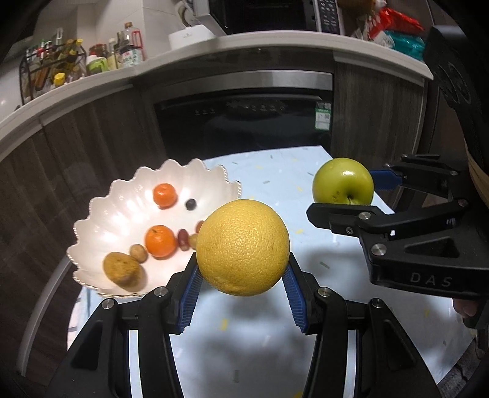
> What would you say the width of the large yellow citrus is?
2.0 in
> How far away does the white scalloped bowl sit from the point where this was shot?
11.7 in
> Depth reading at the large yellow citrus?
3.5 in
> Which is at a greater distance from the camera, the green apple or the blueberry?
the blueberry
